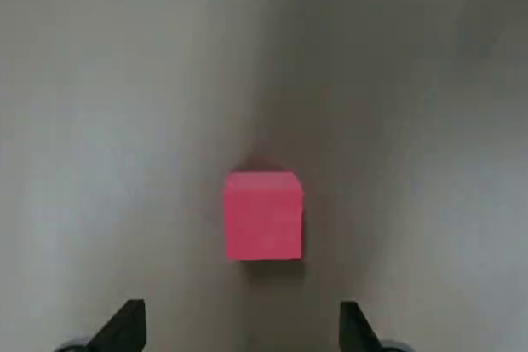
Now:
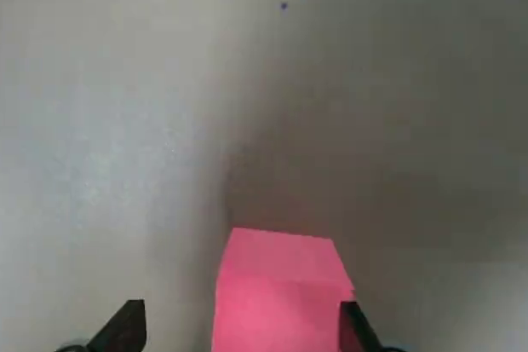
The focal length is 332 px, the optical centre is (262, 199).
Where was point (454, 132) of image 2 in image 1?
[362, 86]
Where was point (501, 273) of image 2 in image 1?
[410, 178]
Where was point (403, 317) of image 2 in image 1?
[351, 219]
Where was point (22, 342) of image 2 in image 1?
[89, 278]
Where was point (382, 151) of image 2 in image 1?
[318, 105]
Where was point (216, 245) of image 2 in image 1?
[217, 186]
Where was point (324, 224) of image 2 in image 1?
[287, 161]
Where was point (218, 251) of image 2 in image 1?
[218, 190]
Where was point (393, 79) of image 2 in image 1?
[316, 57]
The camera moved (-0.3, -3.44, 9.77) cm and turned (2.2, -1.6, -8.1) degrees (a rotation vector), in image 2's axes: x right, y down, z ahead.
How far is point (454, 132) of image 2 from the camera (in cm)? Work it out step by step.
In image 1: (362, 86)
Lens distortion: small
With the camera's turn undone = (362, 86) rotated by (-2.2, 1.6, 8.1) degrees = (385, 115)
Disparity in x = 385 - 454 = -69 px
Pixels from centre = 385 - 262 = 123 px
Depth = (focal length · move right - pixels from centre · move ahead) / disparity = (332 · (-0.3) - 123 · 9.77) / (-69) = (-99.6 - 1201.71) / (-69) = -1301.31 / (-69) = 18.9 cm
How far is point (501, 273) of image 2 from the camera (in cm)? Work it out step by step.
In image 1: (410, 178)
Lens distortion: small
With the camera's turn undone = (410, 178) rotated by (-2.2, 1.6, 8.1) degrees = (422, 213)
Disparity in x = 422 - 501 = -79 px
Pixels from centre = 422 - 262 = 160 px
Depth = (focal length · move right - pixels from centre · move ahead) / disparity = (332 · (-0.3) - 160 · 9.77) / (-79) = (-99.6 - 1563.2) / (-79) = -1662.8 / (-79) = 21.0 cm
